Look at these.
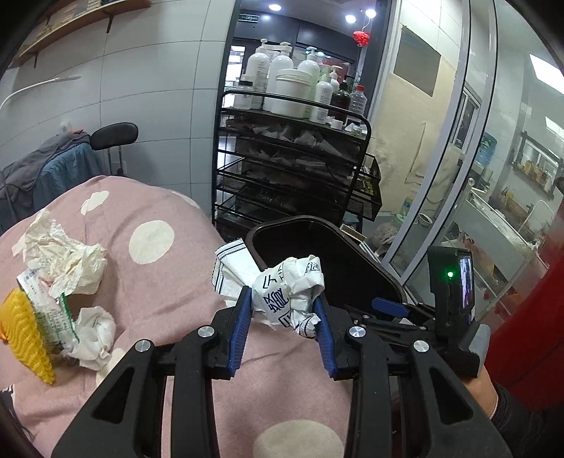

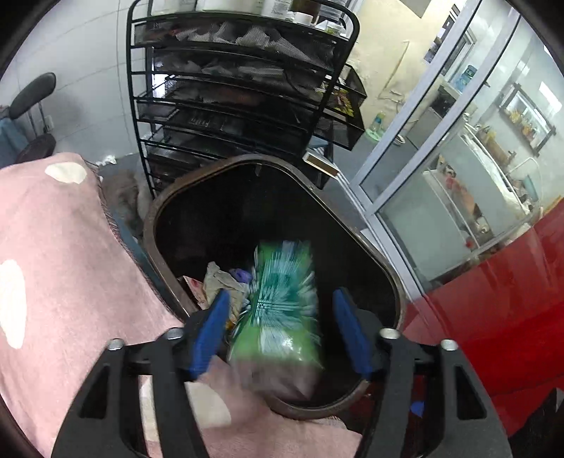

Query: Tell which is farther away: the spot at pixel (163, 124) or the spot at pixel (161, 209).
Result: the spot at pixel (163, 124)
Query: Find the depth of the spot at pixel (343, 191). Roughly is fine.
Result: 1242 millimeters
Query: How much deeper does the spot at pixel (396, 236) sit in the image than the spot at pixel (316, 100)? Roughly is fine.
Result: 727 millimeters
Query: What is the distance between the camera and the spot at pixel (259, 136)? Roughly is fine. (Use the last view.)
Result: 475 millimeters
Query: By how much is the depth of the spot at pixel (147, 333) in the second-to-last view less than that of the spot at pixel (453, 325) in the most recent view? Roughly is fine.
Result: 490 millimeters
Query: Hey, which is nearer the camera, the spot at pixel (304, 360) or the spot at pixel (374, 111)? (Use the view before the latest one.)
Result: the spot at pixel (304, 360)
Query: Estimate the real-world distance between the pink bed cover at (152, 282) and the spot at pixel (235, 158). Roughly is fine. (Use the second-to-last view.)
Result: 628 millimeters
